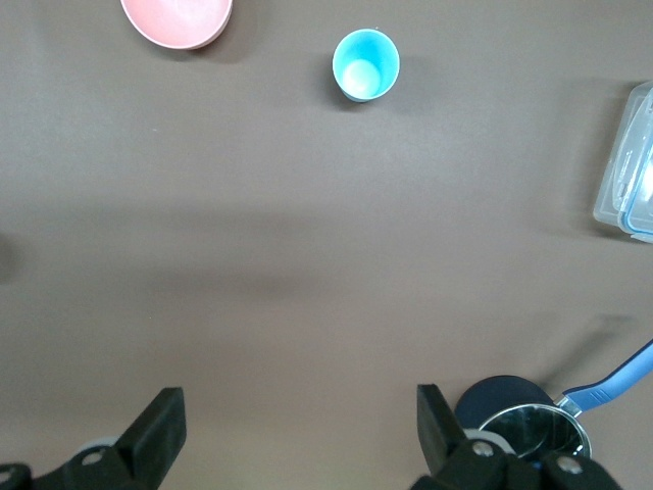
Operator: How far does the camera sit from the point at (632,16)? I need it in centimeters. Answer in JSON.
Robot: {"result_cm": 50.6}
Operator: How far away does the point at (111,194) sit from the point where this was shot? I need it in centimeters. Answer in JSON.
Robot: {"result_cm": 56.1}
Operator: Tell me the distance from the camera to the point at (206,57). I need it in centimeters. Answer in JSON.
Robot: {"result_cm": 52.3}
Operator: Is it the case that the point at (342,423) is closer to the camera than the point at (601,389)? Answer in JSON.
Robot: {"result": false}
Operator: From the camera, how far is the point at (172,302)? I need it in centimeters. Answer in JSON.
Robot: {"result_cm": 59.1}
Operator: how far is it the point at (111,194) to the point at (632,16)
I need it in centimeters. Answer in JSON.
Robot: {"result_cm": 73.7}
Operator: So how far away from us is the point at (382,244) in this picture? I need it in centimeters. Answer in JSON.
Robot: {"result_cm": 57.0}
